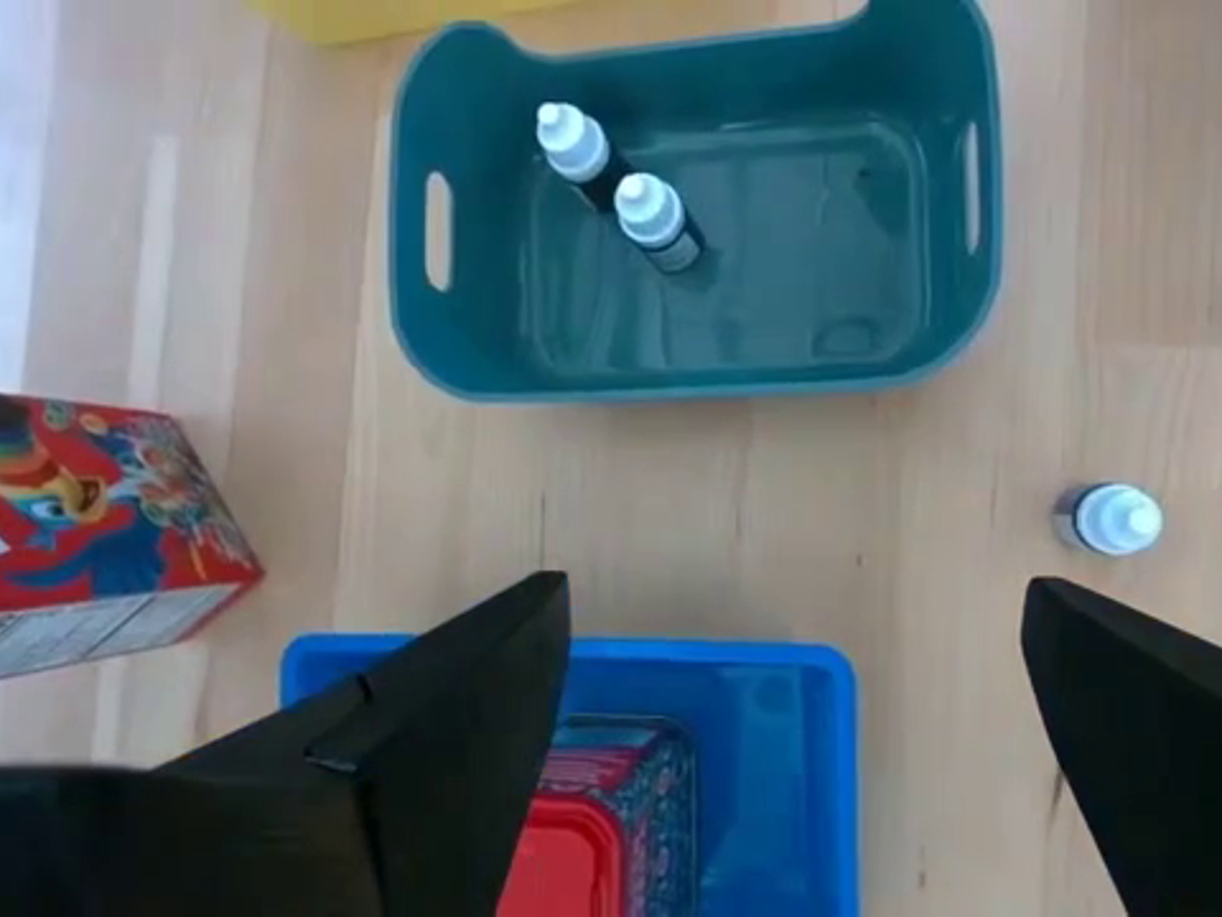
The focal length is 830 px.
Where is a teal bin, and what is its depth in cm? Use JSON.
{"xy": [815, 128], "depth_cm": 25.6}
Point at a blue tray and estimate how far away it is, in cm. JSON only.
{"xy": [757, 696], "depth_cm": 25.3}
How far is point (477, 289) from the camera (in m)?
0.251
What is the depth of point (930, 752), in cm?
24.4
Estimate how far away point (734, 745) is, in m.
0.254
